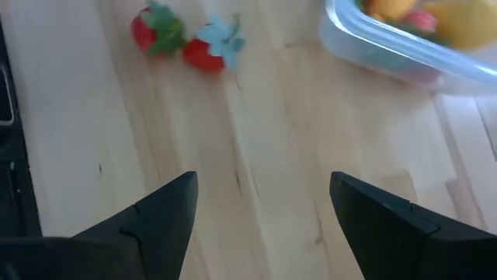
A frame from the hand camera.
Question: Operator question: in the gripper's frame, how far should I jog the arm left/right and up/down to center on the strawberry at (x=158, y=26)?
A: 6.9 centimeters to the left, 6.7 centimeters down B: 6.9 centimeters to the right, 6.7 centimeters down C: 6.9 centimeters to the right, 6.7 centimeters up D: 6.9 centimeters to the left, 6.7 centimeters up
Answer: D

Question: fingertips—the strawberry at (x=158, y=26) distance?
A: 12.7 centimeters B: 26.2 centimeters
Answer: A

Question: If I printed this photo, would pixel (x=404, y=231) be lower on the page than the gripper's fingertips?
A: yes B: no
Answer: A

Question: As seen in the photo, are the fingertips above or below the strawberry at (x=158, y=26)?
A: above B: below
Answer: B

